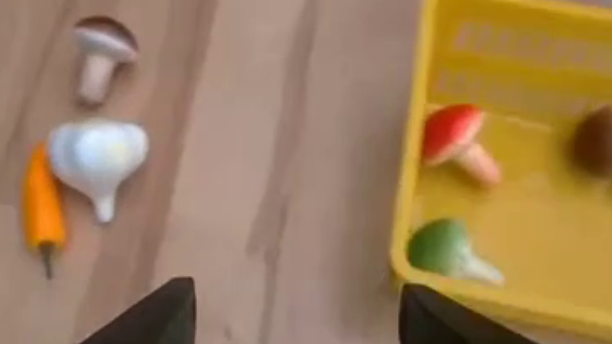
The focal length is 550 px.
Which way must the small white mushroom at (104, 36) move to be centred horizontally in the photo, right or left? Answer: right
one word, left or right: which side of the small white mushroom at (104, 36) is the red-capped mushroom at (455, 122) on in the picture? Answer: right
Ignoring left and right, is the small white mushroom at (104, 36) up or down from the red-capped mushroom at (455, 122) in the picture? Answer: up
